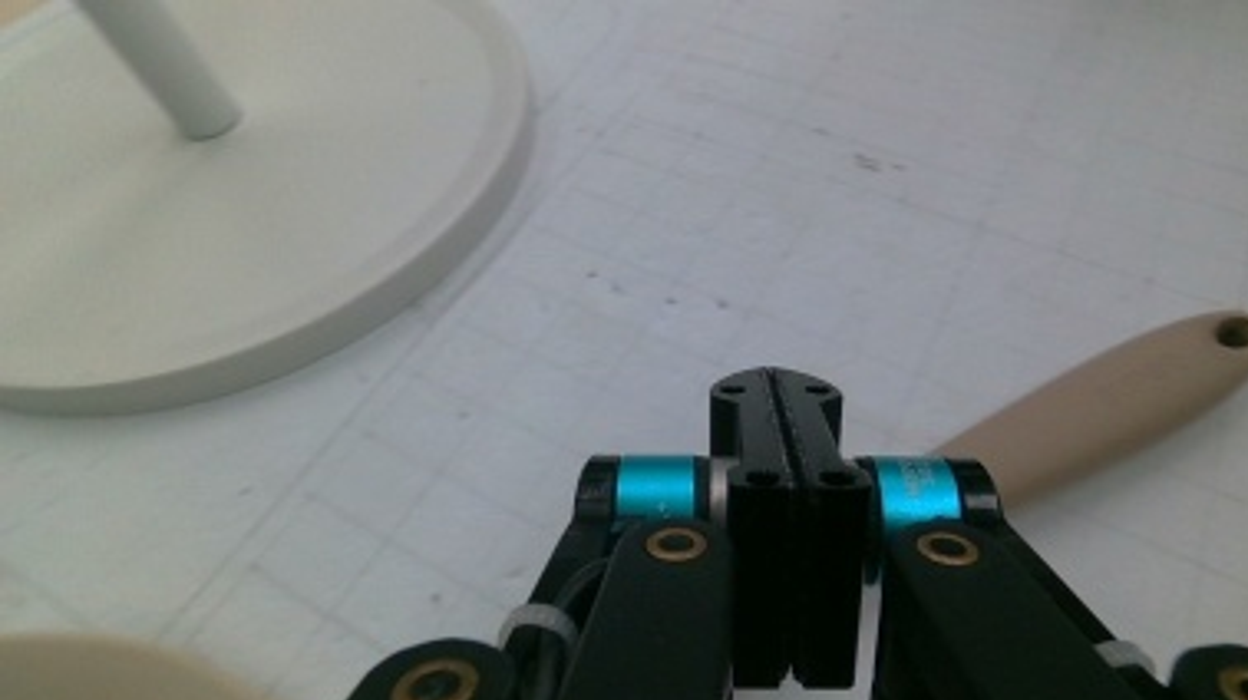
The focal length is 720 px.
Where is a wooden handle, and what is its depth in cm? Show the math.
Pixel: (1140, 387)
Endpoints: (1087, 361), (1131, 450)
Size in pixels = √((1131 − 1087)² + (450 − 361)²) = 99 px
Actual size ≈ 2.3 cm
Depth = focal length × actual size ÷ size in pixels = 720 × 2.3 ÷ 99 = 16.7 cm
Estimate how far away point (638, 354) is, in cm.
19.2
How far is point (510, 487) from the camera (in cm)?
17.2
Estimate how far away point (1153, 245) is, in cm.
20.8
